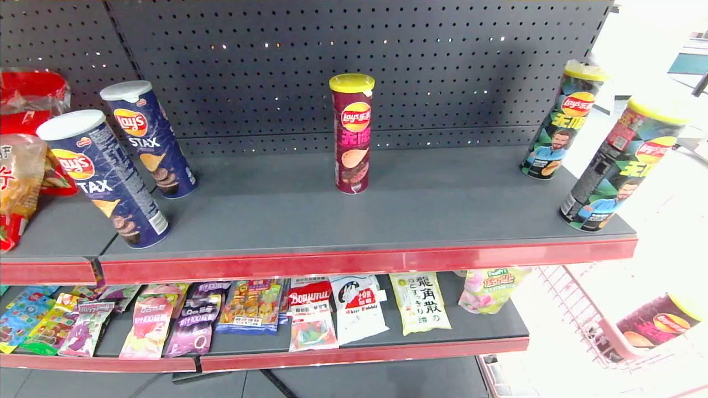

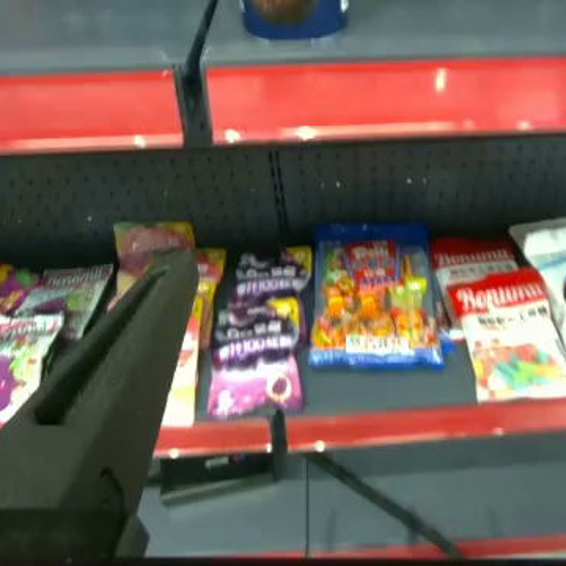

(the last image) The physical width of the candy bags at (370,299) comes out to 0.148m.
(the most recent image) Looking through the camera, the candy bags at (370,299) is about 0.641m away.
